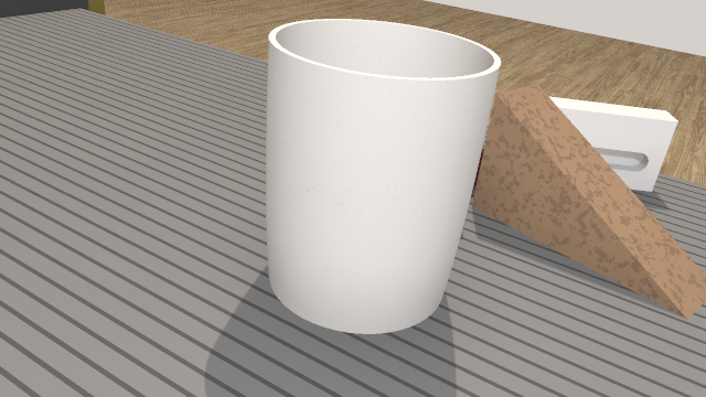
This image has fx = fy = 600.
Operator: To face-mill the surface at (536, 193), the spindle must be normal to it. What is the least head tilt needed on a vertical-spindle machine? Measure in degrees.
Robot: 90
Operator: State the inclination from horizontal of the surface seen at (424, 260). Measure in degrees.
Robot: 87
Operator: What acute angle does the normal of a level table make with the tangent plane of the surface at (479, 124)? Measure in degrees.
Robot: 1
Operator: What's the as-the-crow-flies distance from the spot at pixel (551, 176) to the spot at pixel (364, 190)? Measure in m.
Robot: 0.148
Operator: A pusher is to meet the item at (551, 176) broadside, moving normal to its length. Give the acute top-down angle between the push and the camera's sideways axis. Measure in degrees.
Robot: 45
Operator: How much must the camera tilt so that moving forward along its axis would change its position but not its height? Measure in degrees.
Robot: 28
